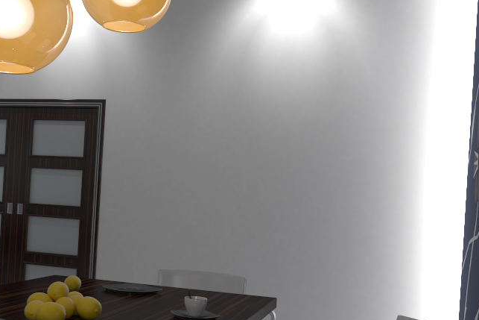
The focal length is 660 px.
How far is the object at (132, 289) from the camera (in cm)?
293.1
